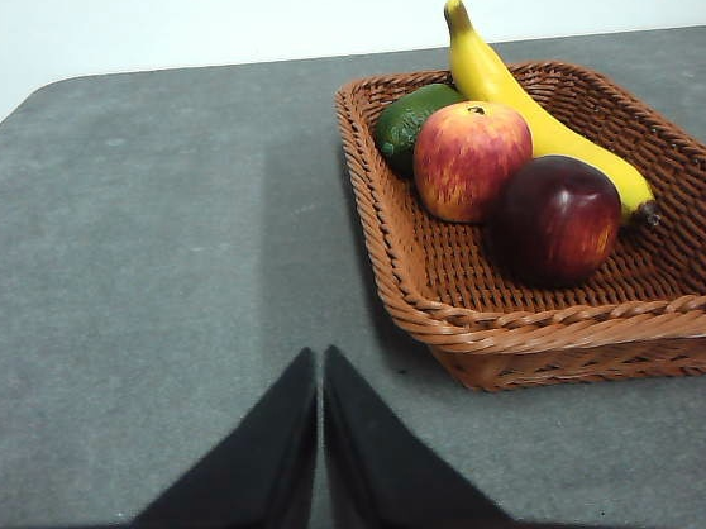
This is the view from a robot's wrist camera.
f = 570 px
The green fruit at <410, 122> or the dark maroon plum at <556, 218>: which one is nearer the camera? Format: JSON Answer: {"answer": "dark maroon plum"}
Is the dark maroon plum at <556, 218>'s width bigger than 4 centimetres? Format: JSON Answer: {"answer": true}
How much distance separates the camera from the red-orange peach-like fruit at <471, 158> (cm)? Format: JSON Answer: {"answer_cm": 32.1}
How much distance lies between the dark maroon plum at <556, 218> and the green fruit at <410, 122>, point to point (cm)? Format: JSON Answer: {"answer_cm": 13.9}
